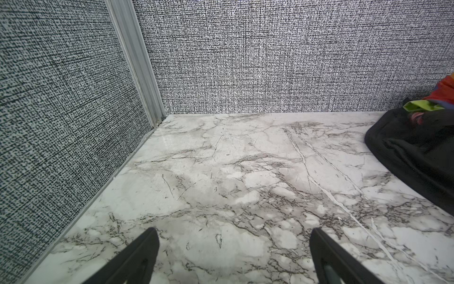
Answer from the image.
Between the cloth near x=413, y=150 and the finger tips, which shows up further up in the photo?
the cloth near x=413, y=150
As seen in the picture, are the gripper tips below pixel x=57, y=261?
no
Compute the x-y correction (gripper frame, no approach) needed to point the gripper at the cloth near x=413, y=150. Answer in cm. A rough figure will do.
30 cm right, then 3 cm down
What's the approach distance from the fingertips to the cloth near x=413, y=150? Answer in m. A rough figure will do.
0.16 m
